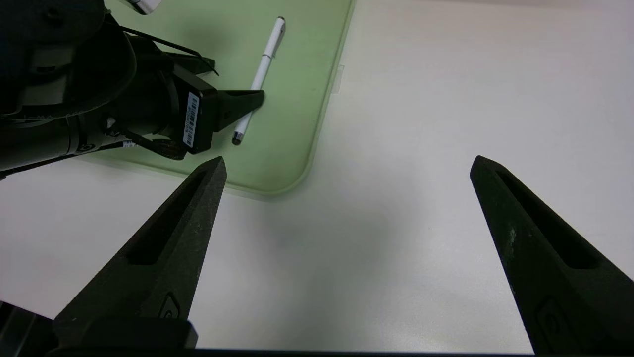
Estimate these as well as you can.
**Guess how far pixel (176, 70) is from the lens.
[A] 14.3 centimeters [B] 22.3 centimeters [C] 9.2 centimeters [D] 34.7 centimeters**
B

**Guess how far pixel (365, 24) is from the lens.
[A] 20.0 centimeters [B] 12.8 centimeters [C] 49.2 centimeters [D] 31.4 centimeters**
D

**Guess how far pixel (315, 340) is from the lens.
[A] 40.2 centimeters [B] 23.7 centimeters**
B

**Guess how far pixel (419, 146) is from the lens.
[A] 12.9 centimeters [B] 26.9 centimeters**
B

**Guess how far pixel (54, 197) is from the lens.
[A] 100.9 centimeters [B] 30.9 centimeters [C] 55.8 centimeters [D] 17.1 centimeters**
B

